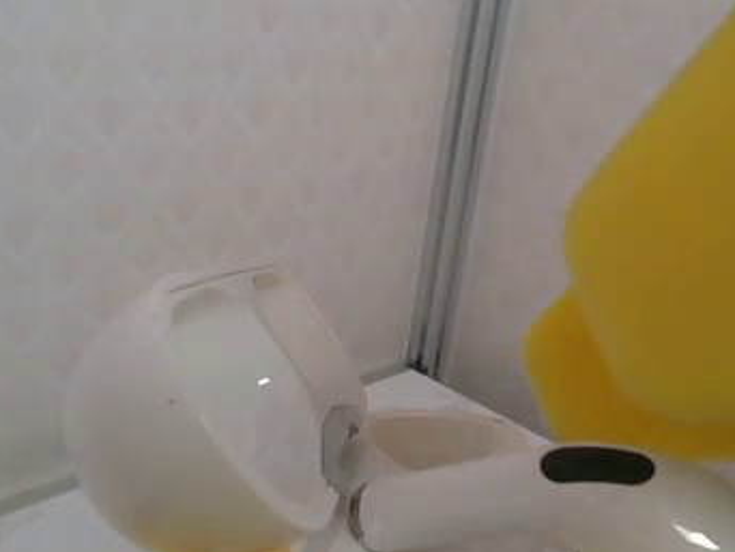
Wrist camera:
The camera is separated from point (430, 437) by 92 millimeters.
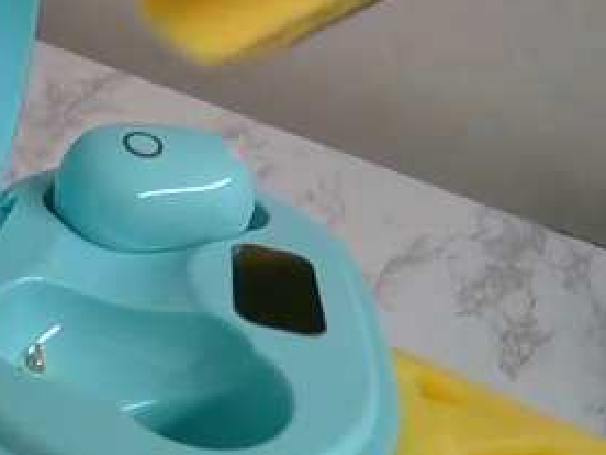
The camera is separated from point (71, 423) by 65 millimeters.
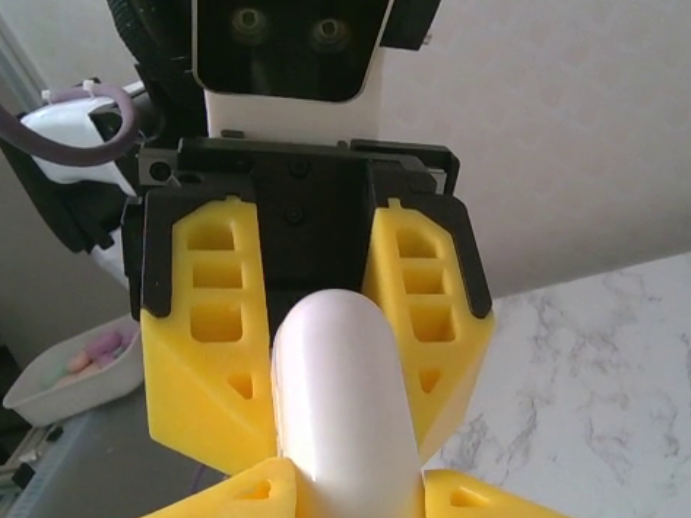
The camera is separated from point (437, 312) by 132 millimeters.
